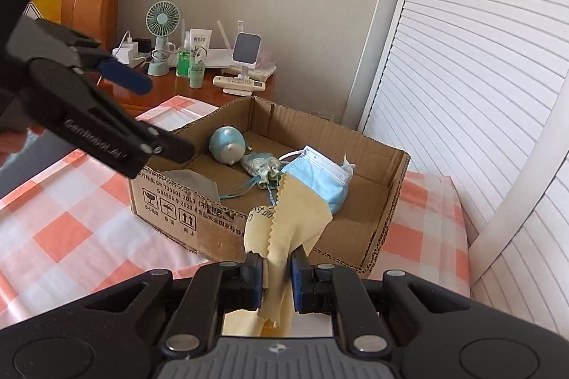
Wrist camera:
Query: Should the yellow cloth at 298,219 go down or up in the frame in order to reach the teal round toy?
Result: up
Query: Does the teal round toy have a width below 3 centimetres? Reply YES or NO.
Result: NO
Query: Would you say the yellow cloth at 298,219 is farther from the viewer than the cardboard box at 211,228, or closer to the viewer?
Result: closer
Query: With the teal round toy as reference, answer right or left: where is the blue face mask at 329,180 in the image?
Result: right
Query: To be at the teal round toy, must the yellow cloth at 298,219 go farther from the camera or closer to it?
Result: farther
